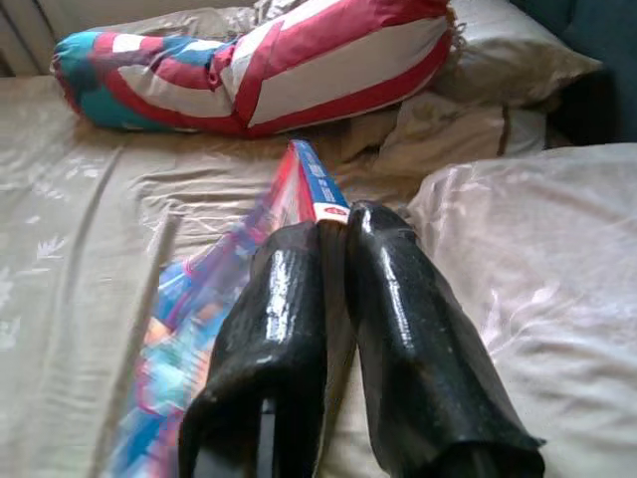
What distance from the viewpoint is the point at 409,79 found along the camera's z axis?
643 millimetres

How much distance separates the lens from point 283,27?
70.6cm

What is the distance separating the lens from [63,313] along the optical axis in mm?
539

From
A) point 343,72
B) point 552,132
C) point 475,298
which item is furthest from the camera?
point 552,132

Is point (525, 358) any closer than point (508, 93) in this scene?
Yes

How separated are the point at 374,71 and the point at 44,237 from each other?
61.4cm

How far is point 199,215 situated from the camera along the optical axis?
0.68 metres

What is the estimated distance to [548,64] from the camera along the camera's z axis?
0.69m

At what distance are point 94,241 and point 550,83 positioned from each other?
83.4 centimetres

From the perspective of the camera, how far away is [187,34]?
1035mm

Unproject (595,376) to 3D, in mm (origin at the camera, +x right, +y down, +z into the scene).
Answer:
(226, 112, 315)

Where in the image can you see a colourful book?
(190, 350)

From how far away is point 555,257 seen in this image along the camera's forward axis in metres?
0.41

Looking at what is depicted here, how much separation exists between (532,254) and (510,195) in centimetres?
10.3

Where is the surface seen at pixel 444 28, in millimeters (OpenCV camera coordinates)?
(200, -320, 604)

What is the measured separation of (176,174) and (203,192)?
0.09 metres

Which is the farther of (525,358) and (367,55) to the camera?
(367,55)

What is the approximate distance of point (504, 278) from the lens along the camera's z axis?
0.41m
